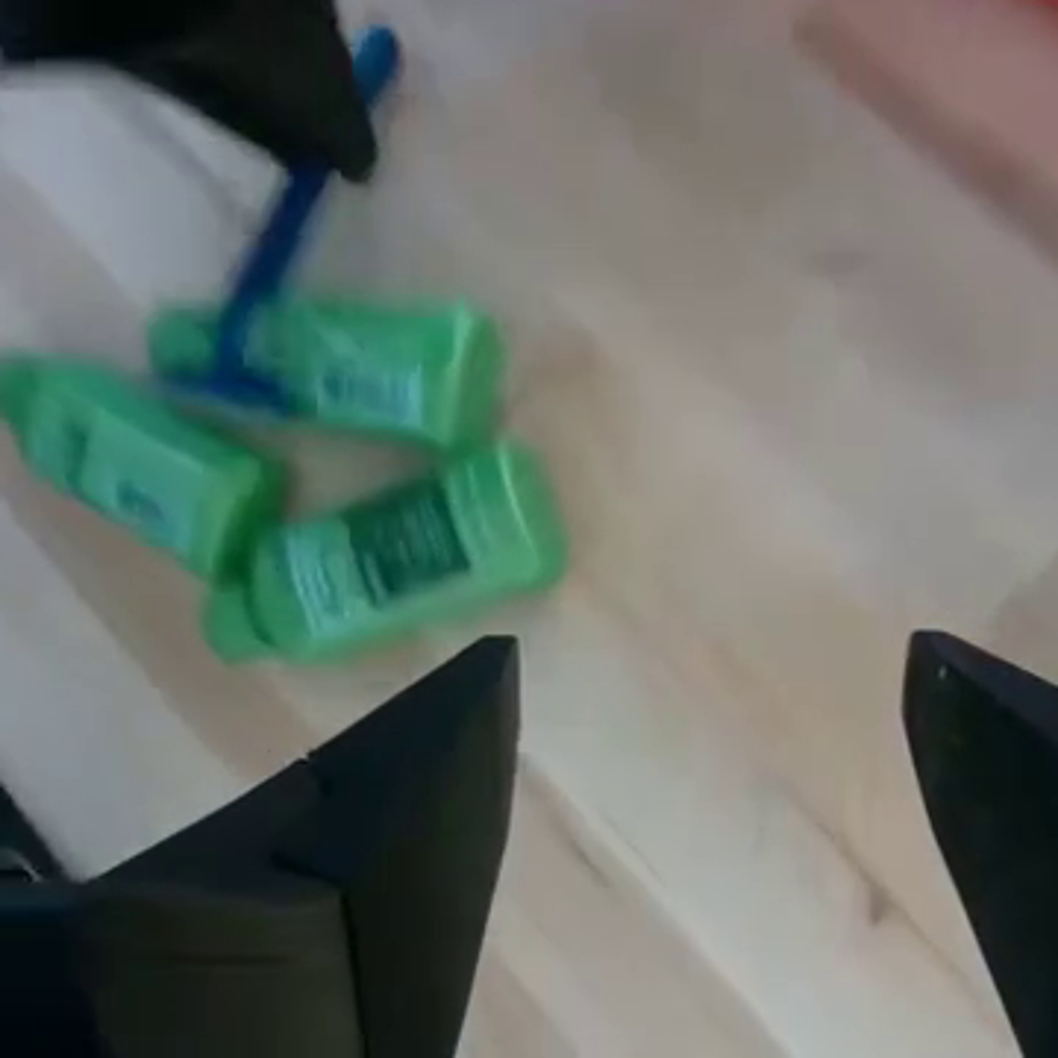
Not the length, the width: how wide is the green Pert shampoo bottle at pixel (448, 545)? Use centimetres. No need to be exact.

~3 centimetres

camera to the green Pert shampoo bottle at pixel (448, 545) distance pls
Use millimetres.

~230 millimetres

